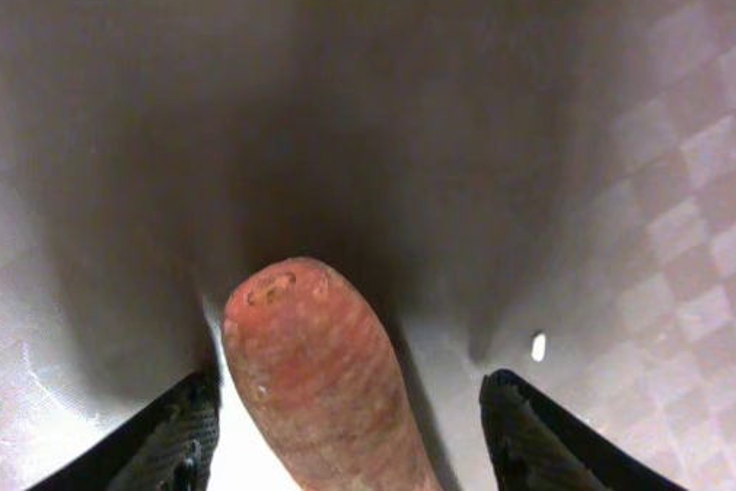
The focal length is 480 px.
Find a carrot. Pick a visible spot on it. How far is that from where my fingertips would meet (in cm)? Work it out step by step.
Where the fingertips would meet: pixel (340, 397), depth ≈ 9.5 cm
Carrot: pixel (311, 360), depth ≈ 7.1 cm
Ahead = object depth - fingertip depth = 7.1 - 9.5 = -2.4 cm
Right of the fingertips ≈ -0.4 cm
Down from the fingertips ≈ -1.4 cm
Distance = √(ahead² + right² + down²) = √((-2.4)² + (-0.4)² + (-1.4)²) = 2.8 cm
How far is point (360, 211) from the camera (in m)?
0.091
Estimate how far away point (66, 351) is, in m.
0.090
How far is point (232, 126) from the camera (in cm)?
8.3
